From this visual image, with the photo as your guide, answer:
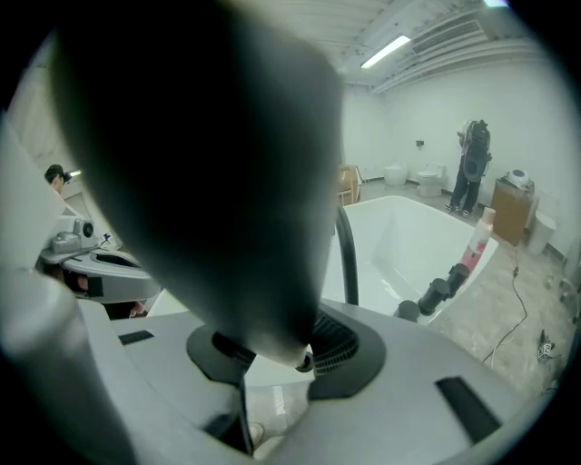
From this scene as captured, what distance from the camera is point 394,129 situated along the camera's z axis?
104.75 inches

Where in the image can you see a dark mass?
[210,181]

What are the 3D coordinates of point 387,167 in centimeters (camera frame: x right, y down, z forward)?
(242.4, -156.1, 284.9)

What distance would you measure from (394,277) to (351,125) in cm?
380.5

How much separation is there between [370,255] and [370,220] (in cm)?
27.4

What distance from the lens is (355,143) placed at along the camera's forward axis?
3.081 meters

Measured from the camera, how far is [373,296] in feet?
2.326

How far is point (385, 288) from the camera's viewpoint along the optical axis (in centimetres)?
72.1

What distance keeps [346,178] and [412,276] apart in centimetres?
167.7

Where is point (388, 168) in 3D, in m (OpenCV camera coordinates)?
(2.421, -1.507, 2.782)

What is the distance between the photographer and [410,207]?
71.1cm

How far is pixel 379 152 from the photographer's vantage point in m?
3.158

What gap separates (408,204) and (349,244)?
87.2 centimetres

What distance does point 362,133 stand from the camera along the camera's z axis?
9.719 feet

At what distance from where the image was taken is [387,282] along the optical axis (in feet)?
2.449
